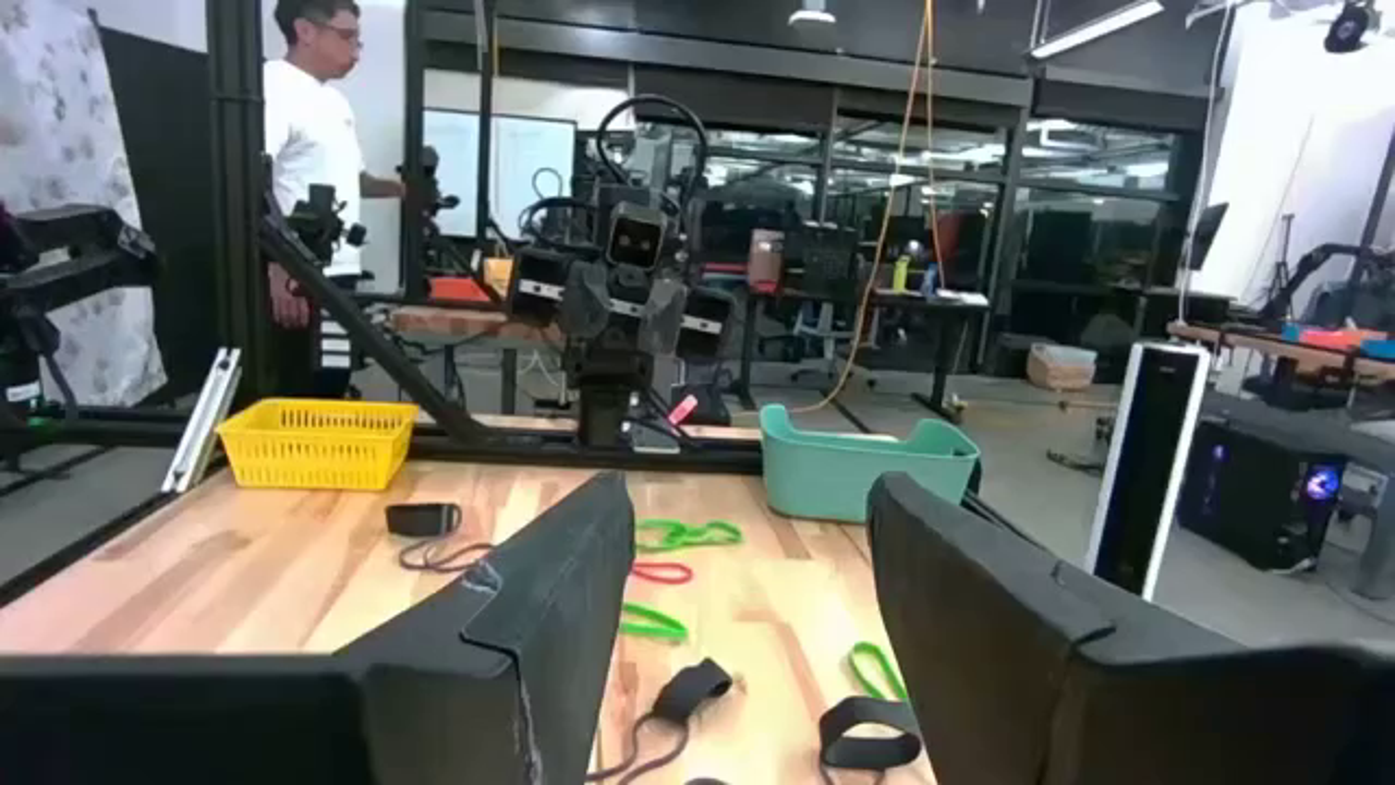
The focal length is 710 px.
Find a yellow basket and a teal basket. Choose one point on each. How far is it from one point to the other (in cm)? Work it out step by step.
Yellow basket: at (297, 443), depth ≈ 62.0 cm
Teal basket: at (825, 467), depth ≈ 64.5 cm
Offset across the image ≈ 46.9 cm
Depth offset = 64.5 - 62.0 = 2.5 cm
Total distance = sqrt(offset across the image^2 + depth offset^2) = sqrt(46.9^2 + 2.5^2) = 47.0 cm
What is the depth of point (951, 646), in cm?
8.0
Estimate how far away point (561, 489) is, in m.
0.69
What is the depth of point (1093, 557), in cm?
176.1
